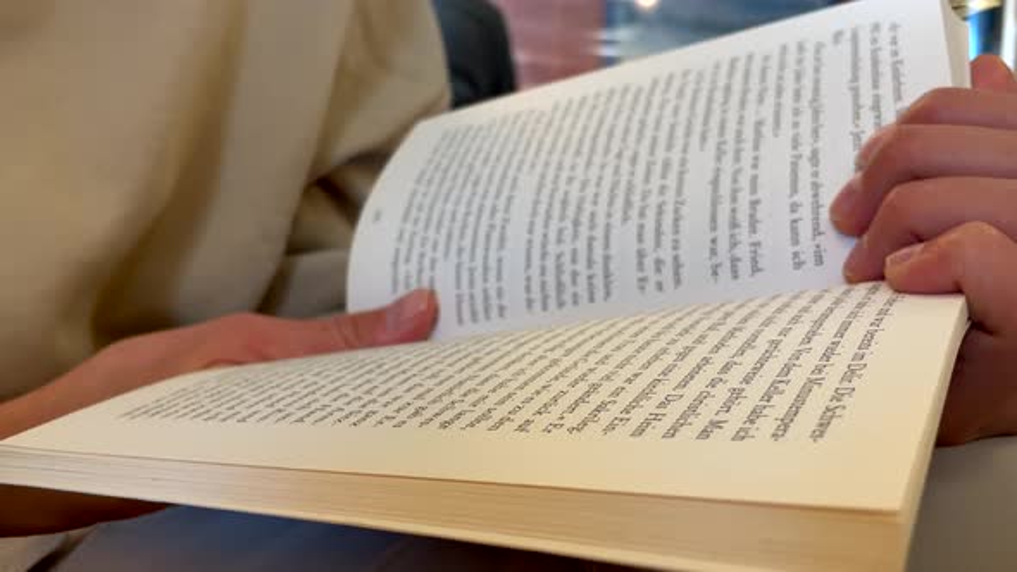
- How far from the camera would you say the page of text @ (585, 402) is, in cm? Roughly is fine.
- 27 cm
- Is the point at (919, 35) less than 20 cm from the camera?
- no
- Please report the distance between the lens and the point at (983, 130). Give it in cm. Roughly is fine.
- 32 cm
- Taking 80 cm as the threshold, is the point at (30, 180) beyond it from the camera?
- no
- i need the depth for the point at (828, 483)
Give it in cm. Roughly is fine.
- 23 cm
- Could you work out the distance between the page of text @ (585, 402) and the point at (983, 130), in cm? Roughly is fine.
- 11 cm
